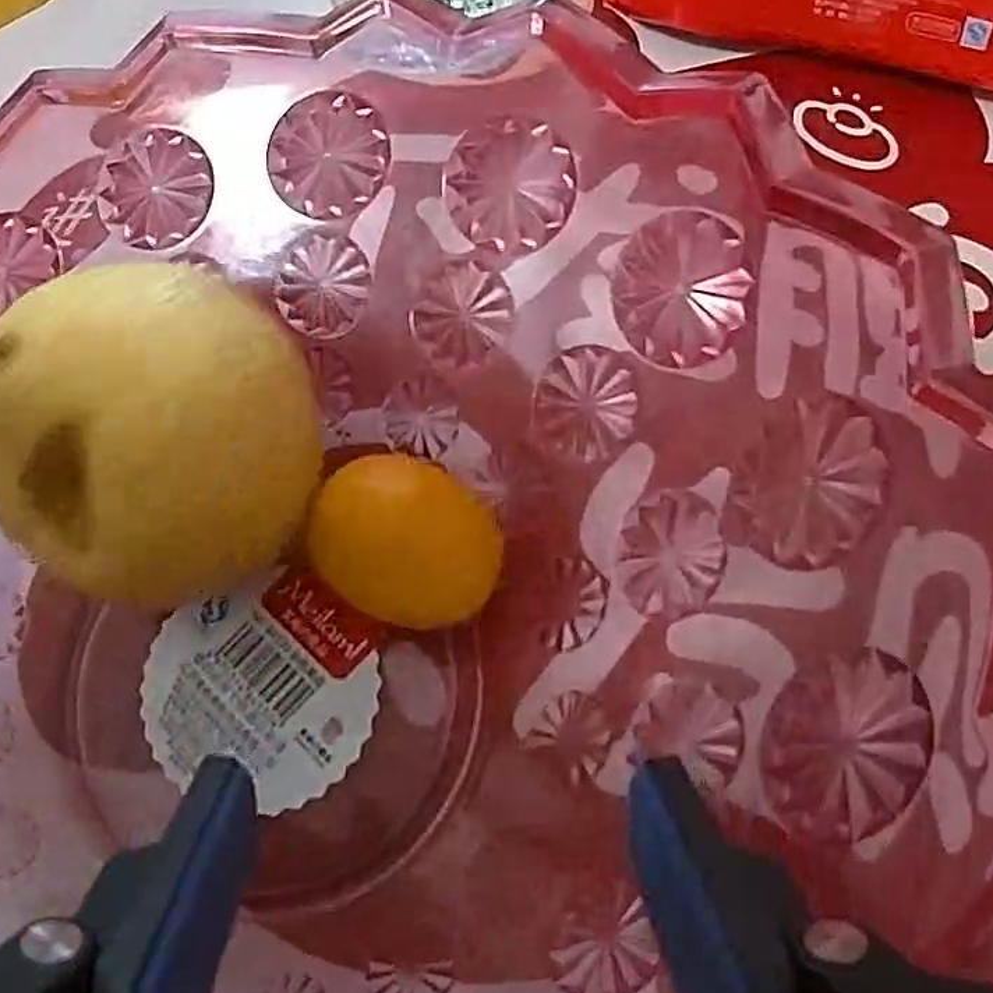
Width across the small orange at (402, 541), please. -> roughly 0.036 m
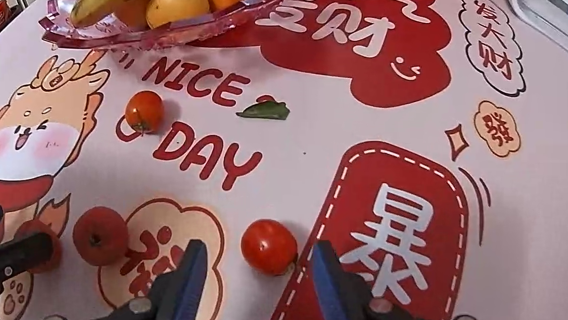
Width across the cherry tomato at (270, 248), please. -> roughly 0.028 m
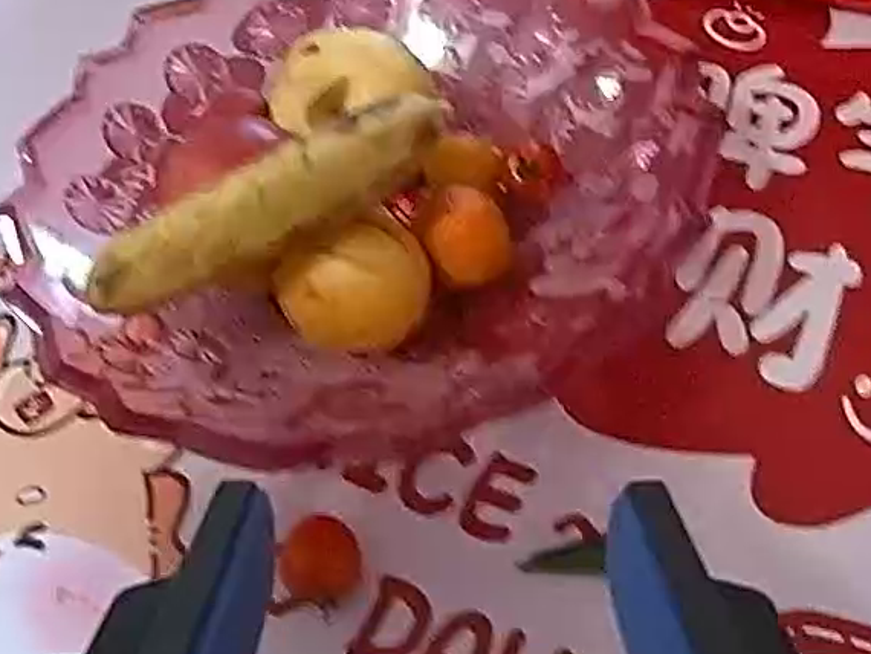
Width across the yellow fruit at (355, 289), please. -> roughly 0.054 m
